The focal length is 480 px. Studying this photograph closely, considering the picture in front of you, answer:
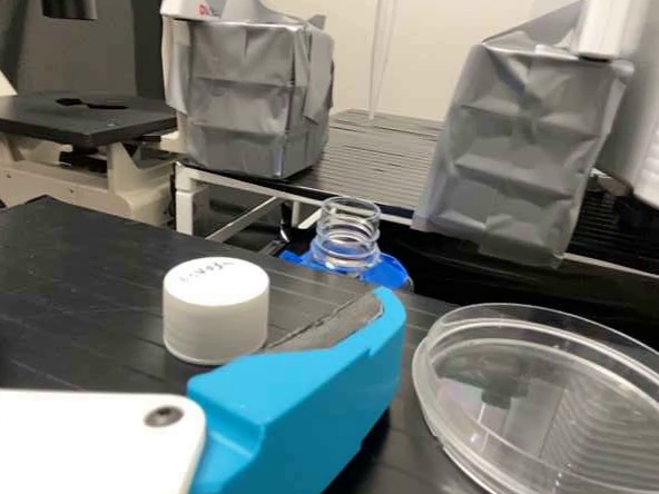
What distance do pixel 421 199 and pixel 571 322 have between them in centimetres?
14.8

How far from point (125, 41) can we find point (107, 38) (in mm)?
44

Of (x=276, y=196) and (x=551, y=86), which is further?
(x=276, y=196)

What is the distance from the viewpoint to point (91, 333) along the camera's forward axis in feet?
0.62

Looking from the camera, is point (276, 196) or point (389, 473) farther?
point (276, 196)

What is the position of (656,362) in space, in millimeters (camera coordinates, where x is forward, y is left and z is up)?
(179, -117, -41)

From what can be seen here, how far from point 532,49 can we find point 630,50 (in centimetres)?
9.5

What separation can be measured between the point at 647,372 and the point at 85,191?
438 millimetres

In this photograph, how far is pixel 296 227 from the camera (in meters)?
0.65

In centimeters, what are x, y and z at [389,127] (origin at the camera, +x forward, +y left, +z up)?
(70.1, -8.6, 17.3)

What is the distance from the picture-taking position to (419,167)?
19.23 inches

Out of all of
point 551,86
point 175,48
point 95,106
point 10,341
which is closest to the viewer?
point 10,341

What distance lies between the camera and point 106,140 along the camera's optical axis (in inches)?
15.36

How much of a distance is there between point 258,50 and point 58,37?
0.76 meters

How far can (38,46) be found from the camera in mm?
882

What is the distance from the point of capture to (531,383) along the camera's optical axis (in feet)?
0.62

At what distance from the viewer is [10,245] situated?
248mm

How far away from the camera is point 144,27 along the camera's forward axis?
3.422 feet

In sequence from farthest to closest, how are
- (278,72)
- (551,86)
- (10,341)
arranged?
(278,72)
(551,86)
(10,341)

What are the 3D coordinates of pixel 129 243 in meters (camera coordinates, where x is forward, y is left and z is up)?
(0.261, 0.108, 0.002)

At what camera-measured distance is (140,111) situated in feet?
1.54

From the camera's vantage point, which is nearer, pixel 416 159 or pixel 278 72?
pixel 278 72

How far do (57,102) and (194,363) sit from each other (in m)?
0.43
